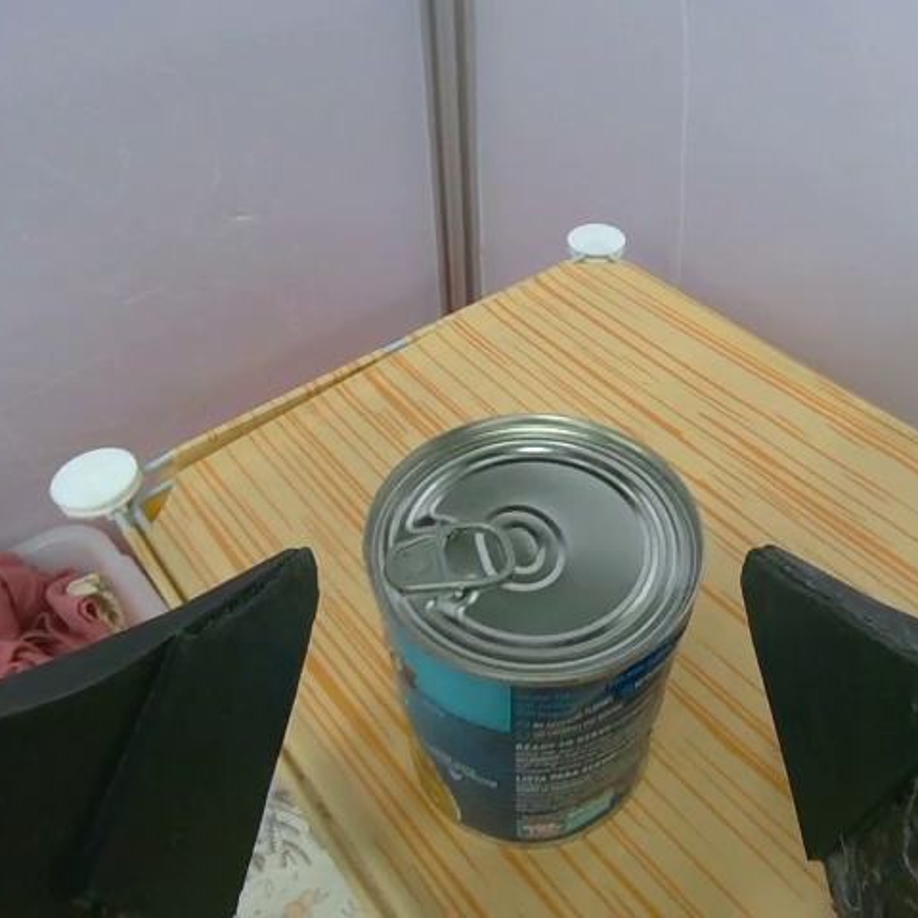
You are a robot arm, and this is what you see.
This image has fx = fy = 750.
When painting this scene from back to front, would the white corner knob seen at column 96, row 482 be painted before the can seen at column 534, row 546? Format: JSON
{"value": "yes"}
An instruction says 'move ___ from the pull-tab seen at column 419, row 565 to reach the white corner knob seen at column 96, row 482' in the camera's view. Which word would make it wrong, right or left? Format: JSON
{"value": "right"}
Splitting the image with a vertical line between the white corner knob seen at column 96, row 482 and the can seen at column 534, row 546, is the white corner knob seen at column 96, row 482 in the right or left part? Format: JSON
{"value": "left"}
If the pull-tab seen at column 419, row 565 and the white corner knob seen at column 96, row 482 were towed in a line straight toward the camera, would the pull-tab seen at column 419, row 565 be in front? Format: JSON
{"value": "yes"}
